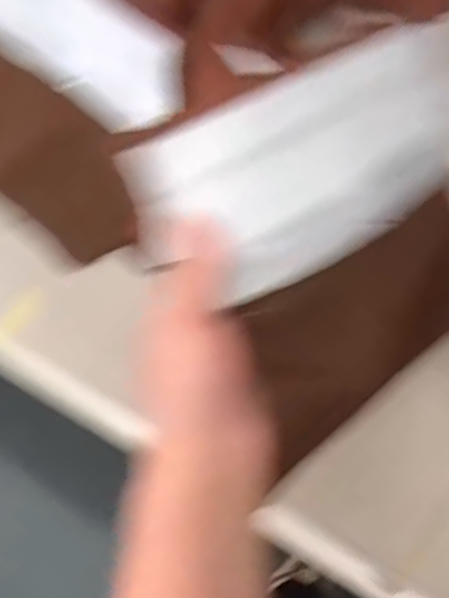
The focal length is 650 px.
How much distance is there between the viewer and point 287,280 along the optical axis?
340 mm

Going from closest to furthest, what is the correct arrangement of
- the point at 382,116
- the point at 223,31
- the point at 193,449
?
the point at 193,449
the point at 382,116
the point at 223,31

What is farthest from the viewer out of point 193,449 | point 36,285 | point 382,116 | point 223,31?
point 36,285

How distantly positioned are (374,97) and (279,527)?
0.312 metres

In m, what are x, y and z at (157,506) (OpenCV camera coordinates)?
(-0.029, 0.091, 0.284)

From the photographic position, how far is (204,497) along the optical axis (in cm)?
29.0

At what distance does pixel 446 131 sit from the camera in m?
0.415

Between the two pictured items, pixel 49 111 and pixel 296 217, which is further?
pixel 49 111

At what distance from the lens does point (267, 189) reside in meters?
0.333

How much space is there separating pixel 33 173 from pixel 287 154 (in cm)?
35.3

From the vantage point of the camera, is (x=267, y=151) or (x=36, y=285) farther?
(x=36, y=285)

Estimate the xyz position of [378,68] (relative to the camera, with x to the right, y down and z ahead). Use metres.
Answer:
(0.084, -0.126, 0.356)

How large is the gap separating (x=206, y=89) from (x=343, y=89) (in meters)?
0.211

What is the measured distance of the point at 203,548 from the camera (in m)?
0.281

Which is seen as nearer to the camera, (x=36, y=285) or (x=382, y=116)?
(x=382, y=116)

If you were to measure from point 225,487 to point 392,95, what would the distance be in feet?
0.772

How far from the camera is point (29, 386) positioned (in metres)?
0.544

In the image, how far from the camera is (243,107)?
1.058 feet

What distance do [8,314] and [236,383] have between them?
32.0 cm

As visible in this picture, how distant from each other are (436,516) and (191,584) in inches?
10.89

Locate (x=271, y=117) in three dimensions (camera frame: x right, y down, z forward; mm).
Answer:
(24, -90, 327)

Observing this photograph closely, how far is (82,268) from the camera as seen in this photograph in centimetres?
57.5

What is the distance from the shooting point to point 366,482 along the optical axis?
49.1 centimetres
